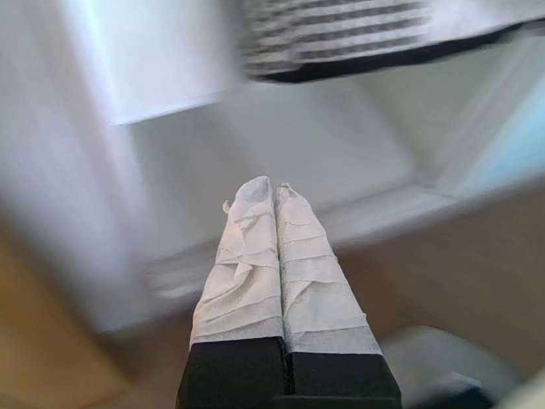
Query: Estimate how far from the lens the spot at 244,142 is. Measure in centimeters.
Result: approximately 116.8 centimeters
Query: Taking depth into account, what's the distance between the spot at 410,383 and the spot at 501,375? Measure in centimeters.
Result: approximately 14.2 centimeters
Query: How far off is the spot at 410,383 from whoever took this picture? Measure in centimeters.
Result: approximately 69.3 centimeters
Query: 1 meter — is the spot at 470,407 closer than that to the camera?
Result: yep
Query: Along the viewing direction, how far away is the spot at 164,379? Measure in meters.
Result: approximately 0.838 meters
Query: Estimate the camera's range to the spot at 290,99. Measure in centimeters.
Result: approximately 128.7 centimeters
